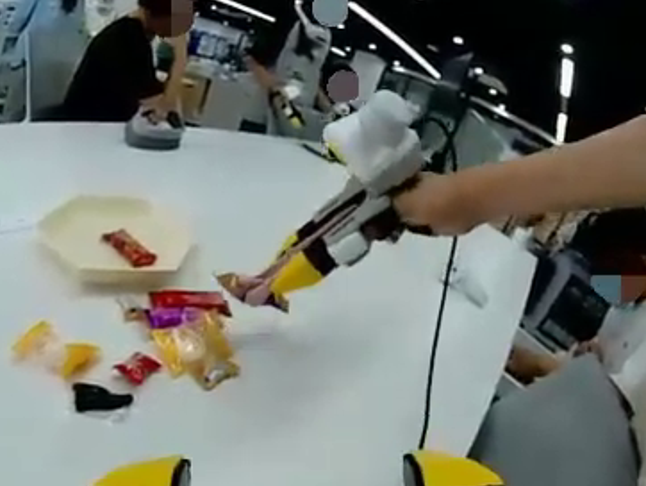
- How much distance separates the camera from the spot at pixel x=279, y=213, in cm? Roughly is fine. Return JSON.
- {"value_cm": 78}
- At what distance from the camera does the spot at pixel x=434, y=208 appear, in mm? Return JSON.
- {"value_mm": 324}
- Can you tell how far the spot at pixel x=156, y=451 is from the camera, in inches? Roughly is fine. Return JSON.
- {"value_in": 9}
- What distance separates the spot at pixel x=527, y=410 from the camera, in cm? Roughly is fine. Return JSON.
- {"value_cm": 39}
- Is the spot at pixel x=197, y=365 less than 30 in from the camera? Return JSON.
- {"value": true}
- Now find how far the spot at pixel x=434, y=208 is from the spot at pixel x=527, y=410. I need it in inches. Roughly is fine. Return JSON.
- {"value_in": 12}
